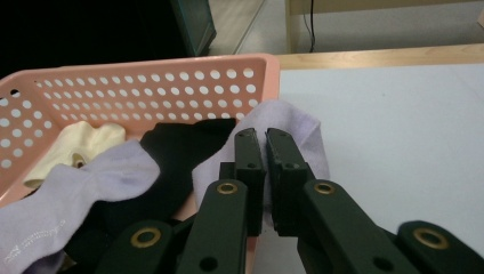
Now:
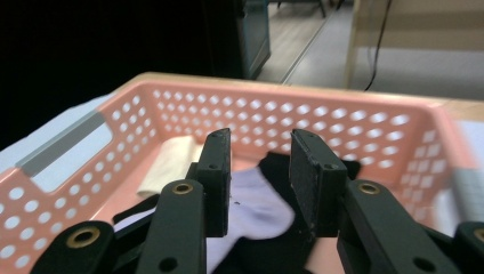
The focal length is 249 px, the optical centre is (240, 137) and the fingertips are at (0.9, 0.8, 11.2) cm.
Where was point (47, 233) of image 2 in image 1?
out of view
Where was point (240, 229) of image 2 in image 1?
[98, 194]
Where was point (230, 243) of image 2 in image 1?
[86, 208]
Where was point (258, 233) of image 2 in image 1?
[118, 195]
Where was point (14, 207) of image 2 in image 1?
out of view
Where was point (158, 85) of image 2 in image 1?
[37, 74]
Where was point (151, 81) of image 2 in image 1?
[29, 72]
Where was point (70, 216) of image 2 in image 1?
out of view
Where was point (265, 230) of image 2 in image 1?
[127, 191]
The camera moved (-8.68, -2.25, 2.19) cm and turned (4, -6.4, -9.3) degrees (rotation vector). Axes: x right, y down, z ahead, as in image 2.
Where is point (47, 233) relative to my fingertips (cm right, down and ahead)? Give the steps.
Same point in image 1: out of view, so can't triangulate
Estimated depth ≈ 20.3 cm
Right of the camera ≈ -16.0 cm
Down from the camera ≈ 7.9 cm
From the fingertips = (right, down, depth) − fingertips = (-16.0, 7.9, 20.3) − (0.9, 0.8, 11.2) = (-16.9, 7.1, 9.1) cm
Between the fingers? no
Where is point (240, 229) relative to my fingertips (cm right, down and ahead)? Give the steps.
Same point in image 1: (98, 194)
Lens distortion: small
Without the rotation = (98, 194) rotated by (-4, 6.4, 9.3) degrees = (123, 188)
Parallax in x = 123 − 240 = -117 px
Pixels from centre = 123 − 240 = -117 px
Depth = (focal length × move right − pixels from centre × move ahead) ÷ parallax = (249 × (-8.68) − (-117) × 2.19) ÷ (-117) = (-2161.32 − (-256.23)) ÷ (-117) = -1905.09 ÷ (-117) = 16.3 cm
Right of the camera = (x − centre x) × depth ÷ focal length = (240 − 240) × 16.3 ÷ 249 = 0.0 cm
Down from the camera = (y − centre y) × depth ÷ focal length = (229 − 137) × 16.3 ÷ 249 = 6.0 cm
From the fingertips = (right, down, depth) − fingertips = (0.0, 6.0, 16.3) − (0.9, 0.8, 11.2) = (-0.9, 5.2, 5.1) cm
Between the fingers? no
